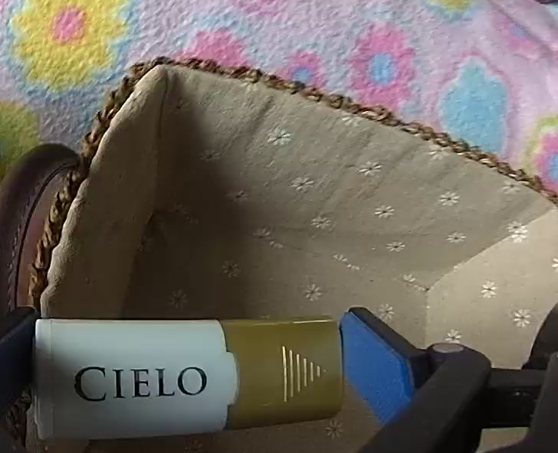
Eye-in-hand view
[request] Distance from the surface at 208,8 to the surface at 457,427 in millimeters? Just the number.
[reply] 213
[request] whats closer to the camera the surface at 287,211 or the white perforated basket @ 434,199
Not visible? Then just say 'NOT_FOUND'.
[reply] NOT_FOUND
